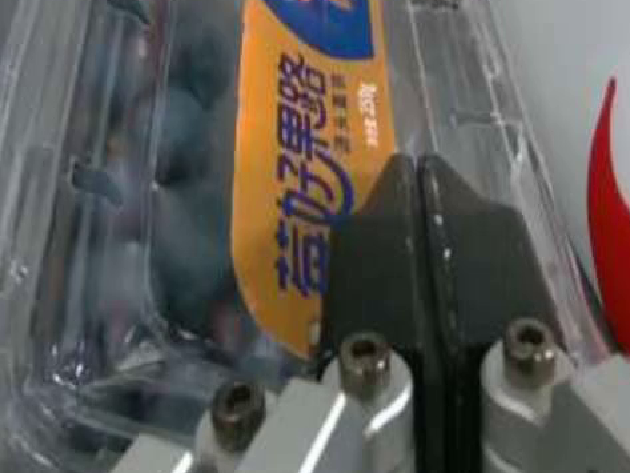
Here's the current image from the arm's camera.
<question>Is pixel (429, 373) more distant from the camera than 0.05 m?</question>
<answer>Yes.</answer>
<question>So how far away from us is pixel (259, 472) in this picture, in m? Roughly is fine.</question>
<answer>0.08</answer>
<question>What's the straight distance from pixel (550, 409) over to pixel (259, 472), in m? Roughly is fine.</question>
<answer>0.04</answer>
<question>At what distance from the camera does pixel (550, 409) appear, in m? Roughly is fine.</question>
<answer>0.09</answer>
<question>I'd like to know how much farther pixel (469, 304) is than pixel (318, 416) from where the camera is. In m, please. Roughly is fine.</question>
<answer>0.02</answer>
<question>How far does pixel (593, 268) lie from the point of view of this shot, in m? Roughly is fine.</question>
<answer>0.29</answer>
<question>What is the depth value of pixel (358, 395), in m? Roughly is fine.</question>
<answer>0.10</answer>
